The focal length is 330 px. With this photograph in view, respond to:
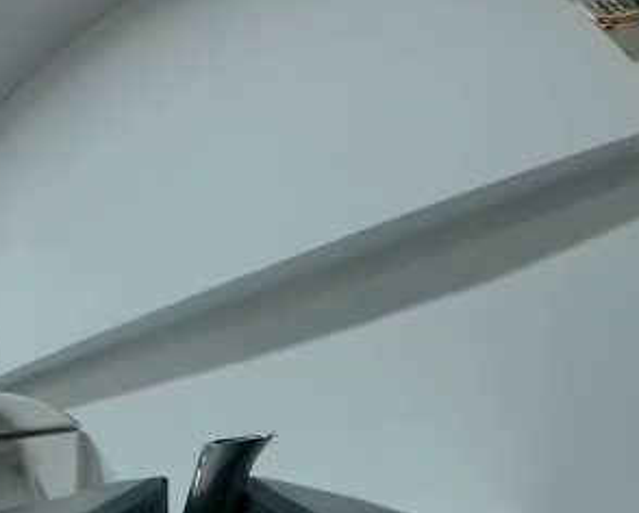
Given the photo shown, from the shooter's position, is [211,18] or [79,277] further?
[211,18]

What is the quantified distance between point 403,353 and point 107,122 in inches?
43.81

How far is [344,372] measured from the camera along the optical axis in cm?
73.1

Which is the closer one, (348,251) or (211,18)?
(348,251)

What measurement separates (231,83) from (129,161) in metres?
0.37

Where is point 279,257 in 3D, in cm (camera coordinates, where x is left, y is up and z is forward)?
(8.0, -0.1, 67.3)

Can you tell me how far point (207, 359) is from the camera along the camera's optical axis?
77.5 centimetres

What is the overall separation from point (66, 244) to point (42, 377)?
1.665ft

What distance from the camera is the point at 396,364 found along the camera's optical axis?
727mm

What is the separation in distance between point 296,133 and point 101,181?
586 millimetres

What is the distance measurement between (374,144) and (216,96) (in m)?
0.46

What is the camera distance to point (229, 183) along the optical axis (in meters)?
0.76

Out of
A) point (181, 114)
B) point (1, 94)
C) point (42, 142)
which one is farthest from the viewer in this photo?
point (1, 94)

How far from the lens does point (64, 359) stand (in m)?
0.74

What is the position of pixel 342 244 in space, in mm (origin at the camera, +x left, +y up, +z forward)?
(-47, 25, 708)

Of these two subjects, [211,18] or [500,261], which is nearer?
[500,261]

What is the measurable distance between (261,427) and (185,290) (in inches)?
14.65

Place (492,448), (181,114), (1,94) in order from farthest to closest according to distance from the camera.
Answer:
(1,94), (181,114), (492,448)

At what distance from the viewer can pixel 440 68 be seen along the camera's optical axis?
800 millimetres

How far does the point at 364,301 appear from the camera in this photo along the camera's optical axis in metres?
0.79

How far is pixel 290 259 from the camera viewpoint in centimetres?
68.5

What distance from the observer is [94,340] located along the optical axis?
2.278ft

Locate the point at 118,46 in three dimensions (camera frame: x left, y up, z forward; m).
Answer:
(0.727, 0.893, 1.085)
